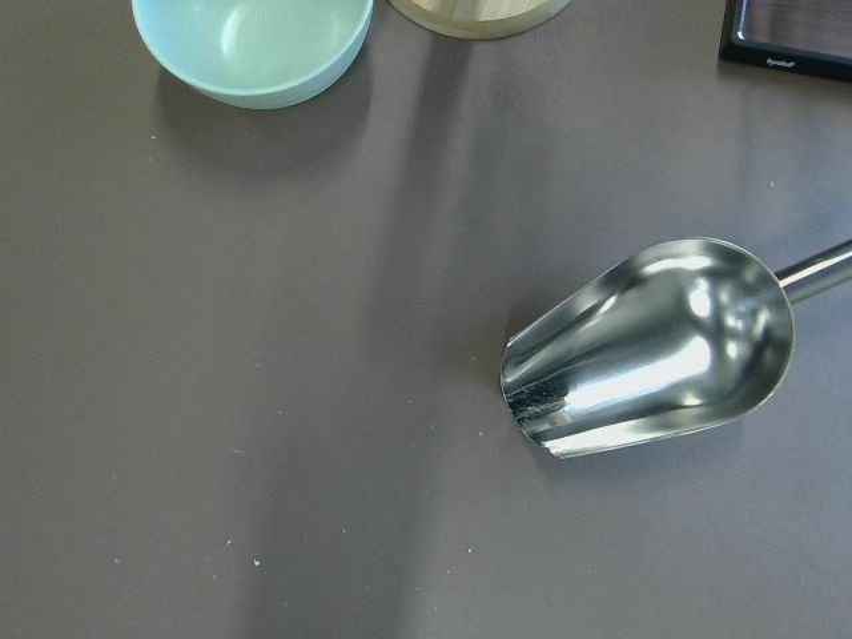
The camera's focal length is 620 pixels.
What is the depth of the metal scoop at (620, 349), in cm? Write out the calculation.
True span ≈ 15.4 cm
Edge pixels: (499, 376), (792, 313)
Span in the image = √((792 − 499)² + (376 − 313)²) = 300 px
Distance from the camera = focal length × true span / span in the image = 620 × 15.4 / 300 = 31.8 cm
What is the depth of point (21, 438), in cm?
35.7
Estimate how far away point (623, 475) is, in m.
0.342
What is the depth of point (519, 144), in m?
0.372
